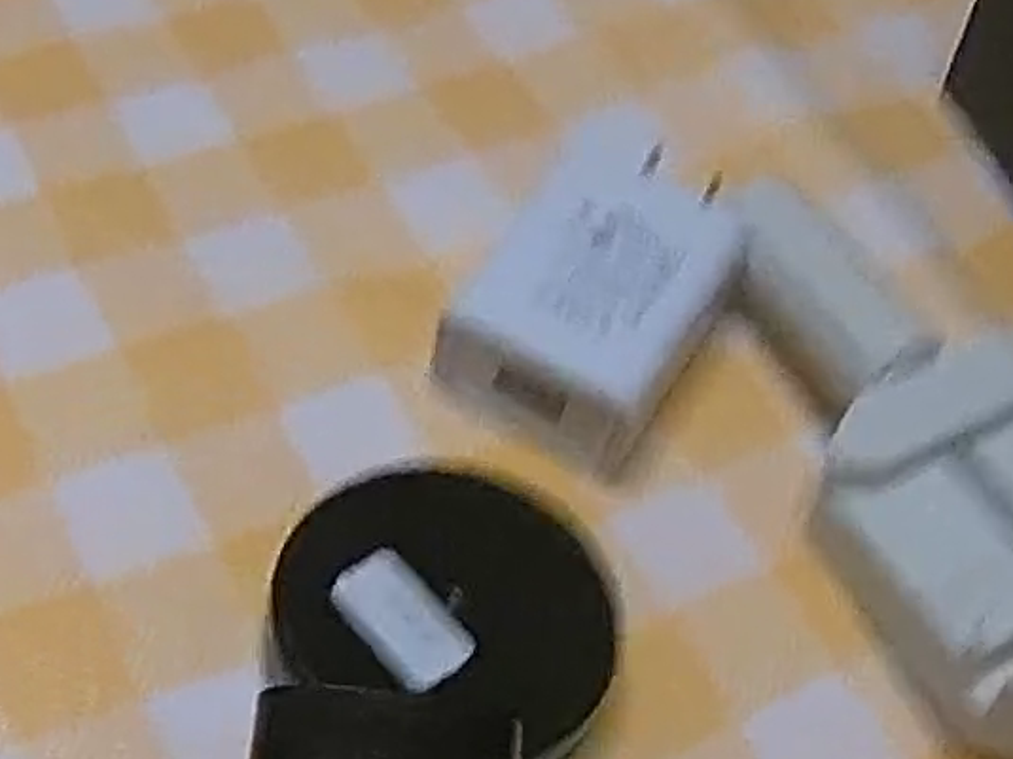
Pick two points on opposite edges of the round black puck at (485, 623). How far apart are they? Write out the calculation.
Real size ≈ 4.6 cm
Opposite edges: (295, 527), (608, 685)
Size in pixels = √((608 − 295)² + (685 − 527)²) = 351 px
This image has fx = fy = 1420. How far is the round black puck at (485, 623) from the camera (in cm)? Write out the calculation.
Distance from the camera = focal length × real size / size in pixels = 1420 × 4.6 / 351 = 18.6 cm
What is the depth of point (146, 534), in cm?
20.4
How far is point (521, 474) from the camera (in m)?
0.218
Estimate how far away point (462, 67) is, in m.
0.265
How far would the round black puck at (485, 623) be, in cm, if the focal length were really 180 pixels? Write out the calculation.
Distance from the camera = focal length × real size / size in pixels = 180 × 4.6 / 351 = 2.4 cm
